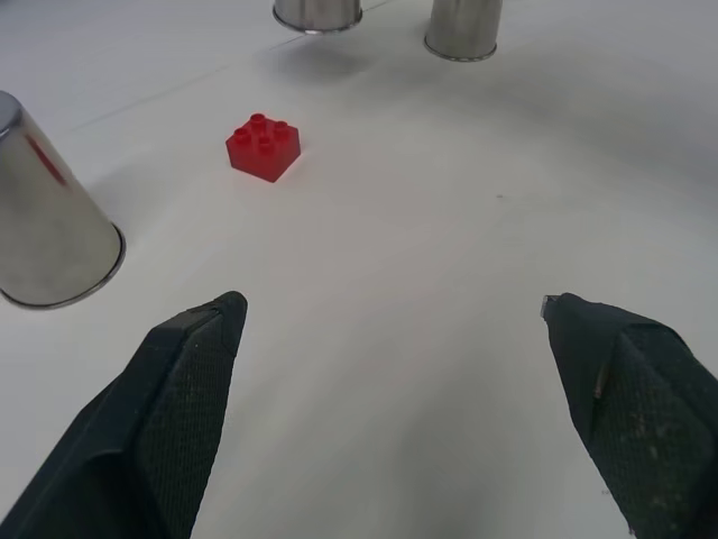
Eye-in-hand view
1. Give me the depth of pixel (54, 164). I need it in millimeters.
Depth: 201 millimeters.
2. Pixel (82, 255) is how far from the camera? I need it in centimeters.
The depth is 22.0 centimeters.
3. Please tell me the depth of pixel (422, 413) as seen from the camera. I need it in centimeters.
About 16.3 centimeters.
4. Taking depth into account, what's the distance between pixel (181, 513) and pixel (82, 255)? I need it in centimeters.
Roughly 19.6 centimeters.
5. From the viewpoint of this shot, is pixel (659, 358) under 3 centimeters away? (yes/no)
no
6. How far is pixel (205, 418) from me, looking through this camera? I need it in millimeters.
Roughly 77 millimeters.
